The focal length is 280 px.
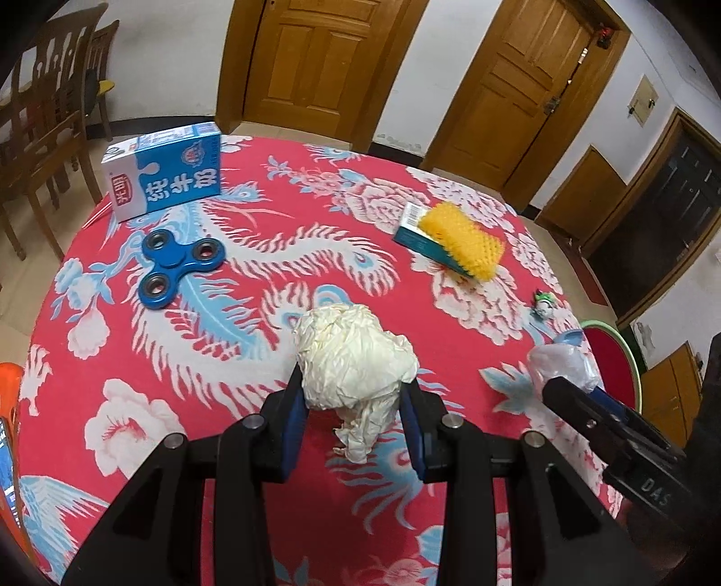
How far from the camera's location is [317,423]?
0.464ft

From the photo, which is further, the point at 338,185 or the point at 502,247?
the point at 338,185

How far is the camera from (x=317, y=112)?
1510mm

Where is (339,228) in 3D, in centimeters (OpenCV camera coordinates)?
(-1.6, -6.2, 24.0)

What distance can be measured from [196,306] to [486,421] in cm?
21.3

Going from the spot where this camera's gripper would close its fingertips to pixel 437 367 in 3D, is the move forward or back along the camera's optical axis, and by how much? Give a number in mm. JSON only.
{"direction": "forward", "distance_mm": 54}

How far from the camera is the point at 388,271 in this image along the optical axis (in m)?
0.226

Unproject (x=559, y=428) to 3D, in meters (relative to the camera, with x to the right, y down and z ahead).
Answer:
(0.183, 0.117, 0.179)

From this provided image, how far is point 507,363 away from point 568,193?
2.359 metres

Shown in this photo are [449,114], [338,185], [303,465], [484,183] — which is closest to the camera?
[303,465]

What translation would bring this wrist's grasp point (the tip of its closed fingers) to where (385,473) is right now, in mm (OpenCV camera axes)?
(17, 64, 2)

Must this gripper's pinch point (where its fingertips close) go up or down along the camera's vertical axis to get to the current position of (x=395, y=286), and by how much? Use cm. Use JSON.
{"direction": "up", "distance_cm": 4.4}

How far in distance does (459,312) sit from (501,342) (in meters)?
0.049

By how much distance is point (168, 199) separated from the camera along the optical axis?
194mm

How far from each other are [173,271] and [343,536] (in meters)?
0.192

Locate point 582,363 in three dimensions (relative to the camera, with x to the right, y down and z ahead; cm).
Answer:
(14.8, 4.3, 13.4)

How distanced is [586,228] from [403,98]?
6.867ft

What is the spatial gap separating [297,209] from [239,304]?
0.375 feet

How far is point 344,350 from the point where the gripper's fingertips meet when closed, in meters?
0.040

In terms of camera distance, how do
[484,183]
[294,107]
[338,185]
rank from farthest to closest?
[484,183]
[294,107]
[338,185]

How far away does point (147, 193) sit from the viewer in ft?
0.572

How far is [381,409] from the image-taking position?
0.323 ft

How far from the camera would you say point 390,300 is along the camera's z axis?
208mm

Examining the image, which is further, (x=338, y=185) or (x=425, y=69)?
(x=425, y=69)

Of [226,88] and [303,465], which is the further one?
[226,88]

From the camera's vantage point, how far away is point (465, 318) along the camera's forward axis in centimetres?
22.1

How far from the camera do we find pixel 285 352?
16.1 centimetres
